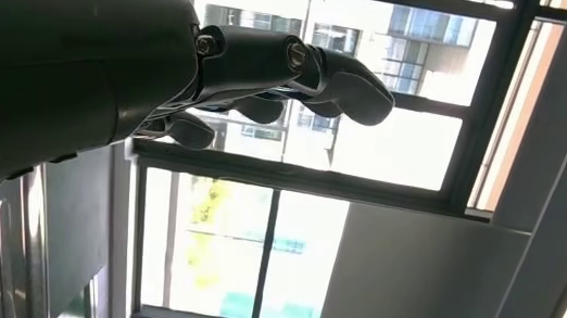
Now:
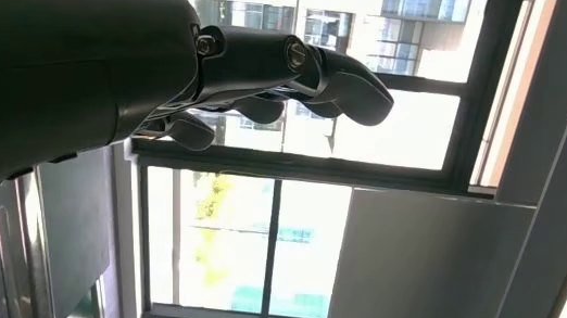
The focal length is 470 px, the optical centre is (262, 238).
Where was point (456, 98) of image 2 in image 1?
[459, 120]
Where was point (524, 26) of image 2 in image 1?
[528, 55]
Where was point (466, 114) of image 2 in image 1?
[467, 137]
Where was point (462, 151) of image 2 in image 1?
[461, 173]
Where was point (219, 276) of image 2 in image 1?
[211, 282]
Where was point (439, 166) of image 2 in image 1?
[437, 187]
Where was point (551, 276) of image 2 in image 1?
[541, 303]
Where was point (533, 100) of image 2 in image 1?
[534, 128]
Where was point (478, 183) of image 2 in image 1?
[475, 207]
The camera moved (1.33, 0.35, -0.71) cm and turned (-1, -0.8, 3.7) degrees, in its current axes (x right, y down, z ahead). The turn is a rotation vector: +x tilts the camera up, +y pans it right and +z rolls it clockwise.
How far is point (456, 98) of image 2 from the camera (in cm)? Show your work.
Same point in image 1: (459, 120)
Lens distortion: small
Corrected for the turn = (459, 120) rotated by (1, 0.8, -3.7) degrees = (459, 98)
Parallax in x = 459 − 456 = 3 px, too small to triangulate
Estimated depth ≈ 283.7 cm
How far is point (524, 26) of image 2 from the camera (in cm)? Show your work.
Same point in image 1: (528, 55)
Lens distortion: small
Corrected for the turn = (528, 55) rotated by (1, 0.8, -3.7) degrees = (526, 27)
Parallax in x = 526 − 524 = 2 px, too small to triangulate
Estimated depth ≈ 264.0 cm
